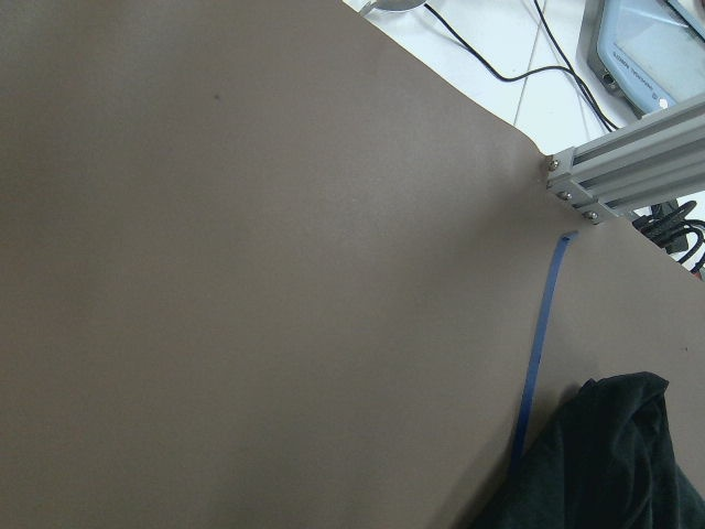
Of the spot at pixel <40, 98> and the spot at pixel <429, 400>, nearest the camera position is the spot at pixel <40, 98>.
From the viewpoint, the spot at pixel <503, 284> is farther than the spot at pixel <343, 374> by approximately 7.6 cm.
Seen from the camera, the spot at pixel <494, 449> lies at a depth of 34.7 cm.
